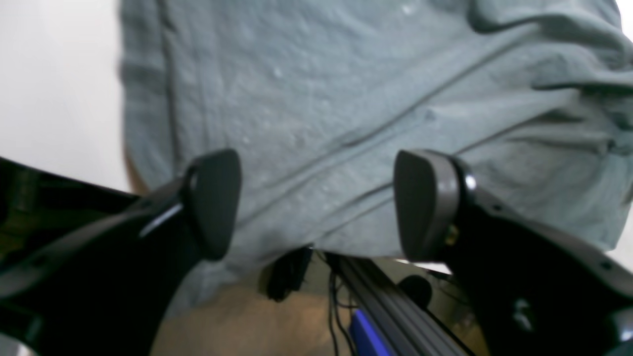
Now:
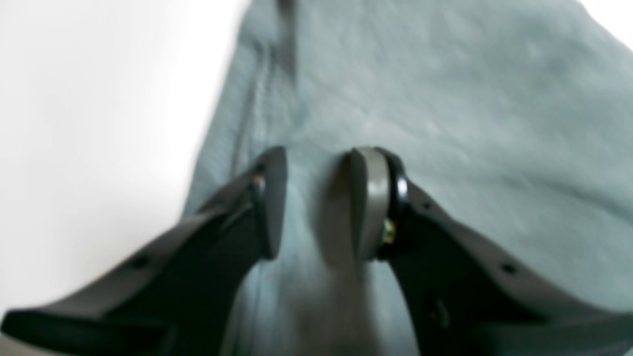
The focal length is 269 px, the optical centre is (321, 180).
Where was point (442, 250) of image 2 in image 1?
on the gripper
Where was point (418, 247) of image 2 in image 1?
on the gripper
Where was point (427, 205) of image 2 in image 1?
on the gripper
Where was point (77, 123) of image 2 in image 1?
out of view
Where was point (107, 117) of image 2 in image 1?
out of view
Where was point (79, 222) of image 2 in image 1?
out of view
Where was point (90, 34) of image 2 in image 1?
out of view
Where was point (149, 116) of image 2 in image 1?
out of view
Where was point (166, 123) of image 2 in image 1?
out of view
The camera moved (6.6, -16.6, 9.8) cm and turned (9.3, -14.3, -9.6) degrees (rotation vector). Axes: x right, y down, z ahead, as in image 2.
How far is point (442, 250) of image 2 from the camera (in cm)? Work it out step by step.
Same point in image 1: it moves with the camera, so can't triangulate
Estimated depth ≈ 7.2 cm
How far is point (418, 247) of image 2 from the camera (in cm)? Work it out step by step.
Same point in image 1: it moves with the camera, so can't triangulate
Estimated depth ≈ 8.3 cm
